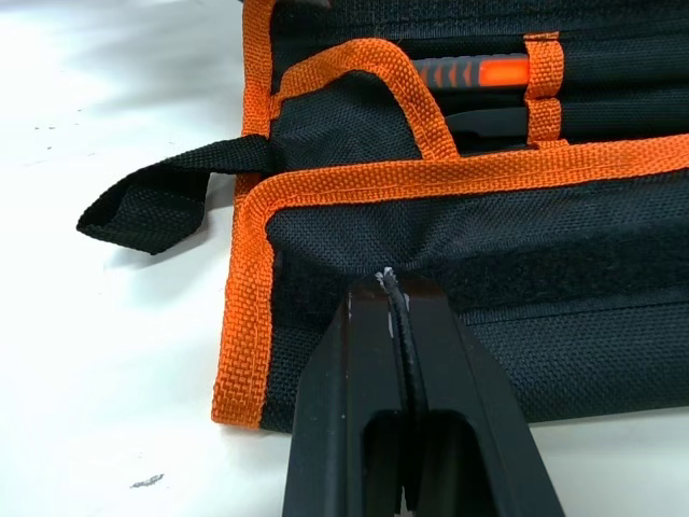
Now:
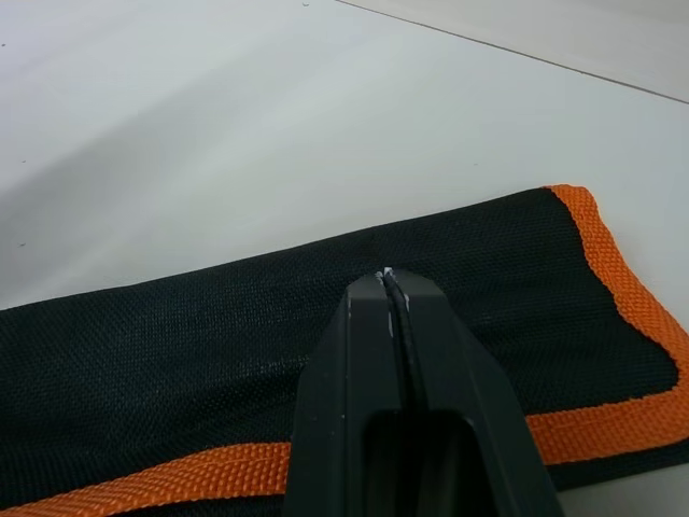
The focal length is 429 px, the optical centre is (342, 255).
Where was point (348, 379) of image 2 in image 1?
on the gripper
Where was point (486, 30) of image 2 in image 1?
out of view
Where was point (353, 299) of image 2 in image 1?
on the gripper
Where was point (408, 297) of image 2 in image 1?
on the gripper
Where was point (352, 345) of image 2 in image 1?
on the gripper
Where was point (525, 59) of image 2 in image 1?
out of view
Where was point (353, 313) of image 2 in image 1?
on the gripper
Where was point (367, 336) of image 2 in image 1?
on the gripper
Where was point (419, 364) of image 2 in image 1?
on the gripper
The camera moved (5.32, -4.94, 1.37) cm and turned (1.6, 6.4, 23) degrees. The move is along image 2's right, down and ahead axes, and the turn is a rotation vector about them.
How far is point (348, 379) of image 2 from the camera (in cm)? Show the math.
Match in image 1: it moves with the camera, so can't triangulate
Depth by eye ≈ 6.1 cm
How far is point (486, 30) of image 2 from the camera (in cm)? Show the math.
Match in image 1: out of view, so can't triangulate
Depth by eye ≈ 20.4 cm
